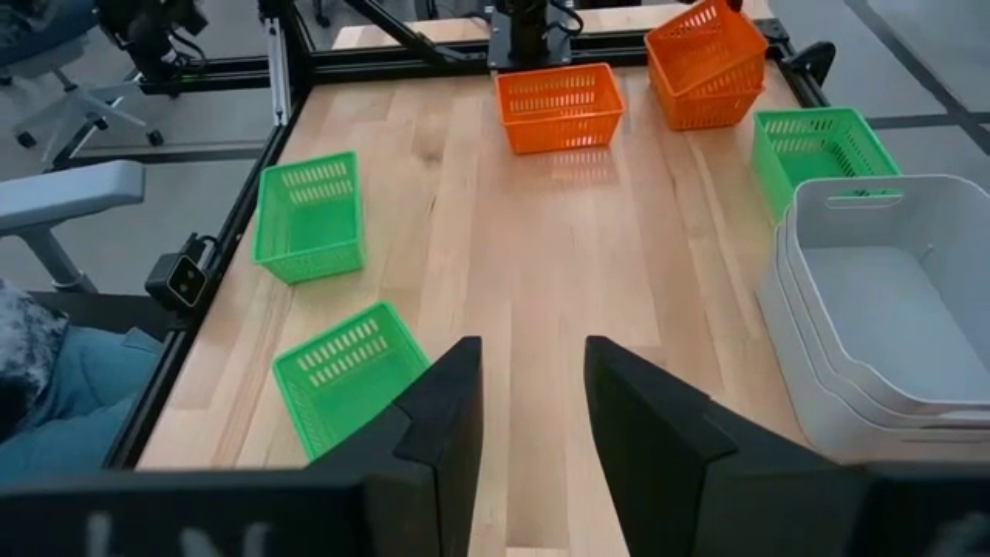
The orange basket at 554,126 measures 6.5 inches across.
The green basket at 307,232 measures 4.6 inches across.
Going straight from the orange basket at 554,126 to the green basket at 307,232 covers 13.1 inches.
